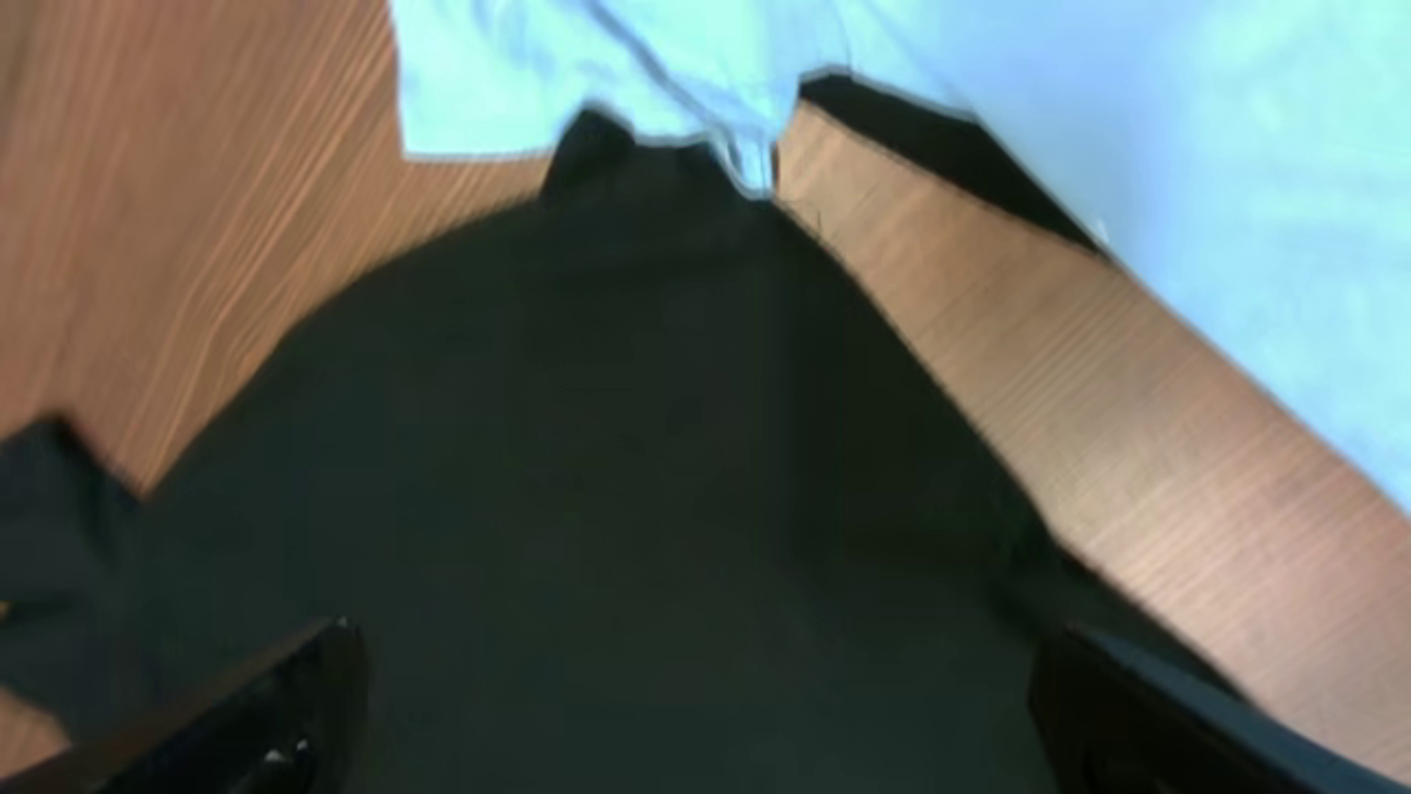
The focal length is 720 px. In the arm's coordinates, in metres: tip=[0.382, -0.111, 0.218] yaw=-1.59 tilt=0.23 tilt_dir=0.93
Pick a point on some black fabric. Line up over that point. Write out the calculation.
Black fabric: pixel (600, 455)
Going straight down, the gripper lands at: (801, 326)
Gap right in the image ≈ -0.093 m
Gap up in the image ≈ -0.068 m
Image right, in the arm's axes = (cos(yaw), sin(yaw)) = (cos(-1.59), sin(-1.59)) = (-0.019, -1.000)
Image up, in the arm's axes = (-sin(yaw), cos(yaw)) = (1.000, -0.019)
Move = gap right · image right + gap up · image up = -0.093 · (-0.019, -1.000) + (-0.068) · (1.000, -0.019) = (-0.066, 0.094) m
Goal = tip + move = (0.382, -0.111) + (-0.066, 0.094) = (0.316, -0.017) m
Length of the move = √((-0.066)² + 0.094²) = 0.115 m
Already lined up (within 0.02 m)? 0.115 ≥ 0.02, so no
